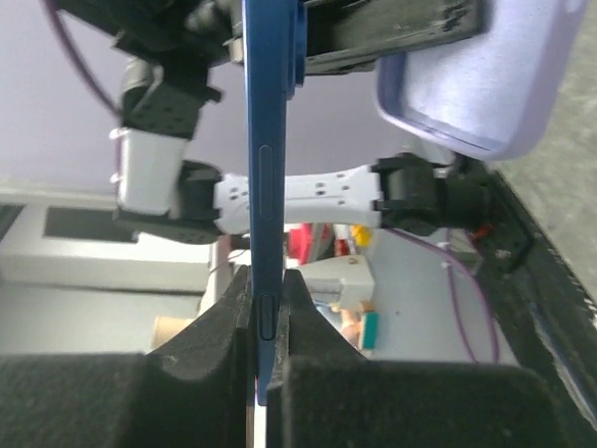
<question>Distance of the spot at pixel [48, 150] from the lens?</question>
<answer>784 millimeters</answer>
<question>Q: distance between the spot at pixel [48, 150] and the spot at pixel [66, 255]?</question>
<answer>2772 millimeters</answer>
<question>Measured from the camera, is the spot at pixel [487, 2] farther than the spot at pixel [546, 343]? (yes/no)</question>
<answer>no</answer>
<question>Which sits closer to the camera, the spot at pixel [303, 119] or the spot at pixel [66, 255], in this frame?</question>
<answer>the spot at pixel [303, 119]</answer>
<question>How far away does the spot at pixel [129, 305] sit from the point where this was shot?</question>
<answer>3325 millimeters</answer>
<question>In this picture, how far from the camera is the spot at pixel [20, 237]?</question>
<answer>3281 millimeters</answer>
